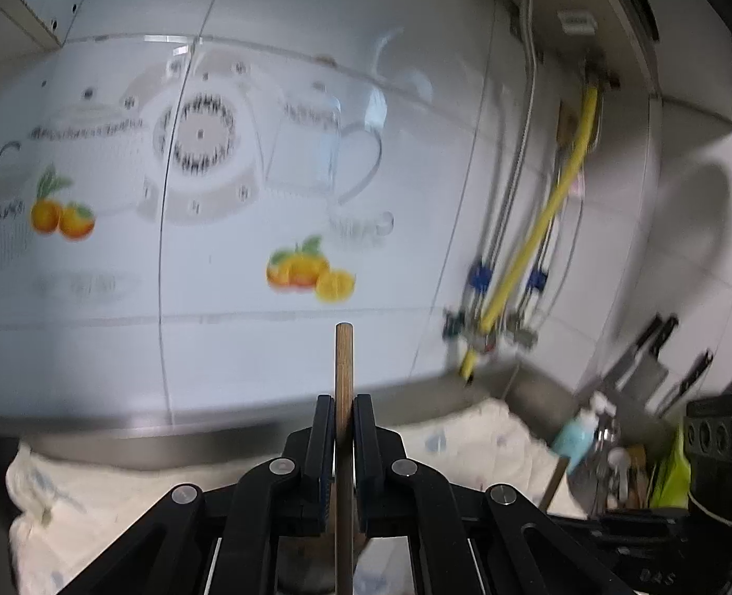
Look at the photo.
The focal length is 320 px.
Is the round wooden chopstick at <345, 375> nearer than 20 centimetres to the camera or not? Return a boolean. True
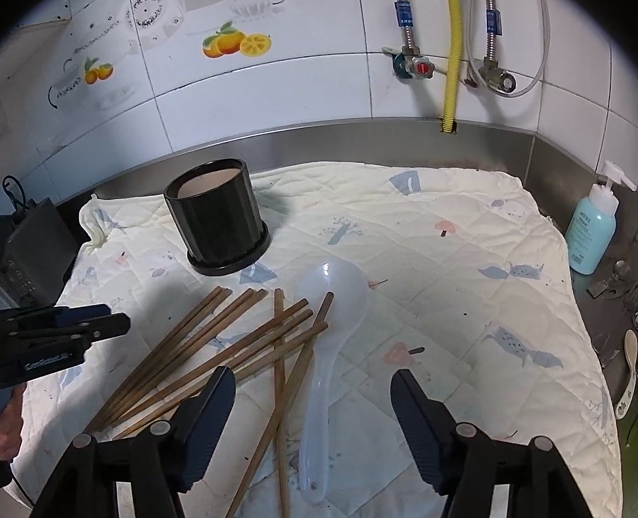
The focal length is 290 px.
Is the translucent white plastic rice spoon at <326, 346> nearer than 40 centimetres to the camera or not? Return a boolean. True
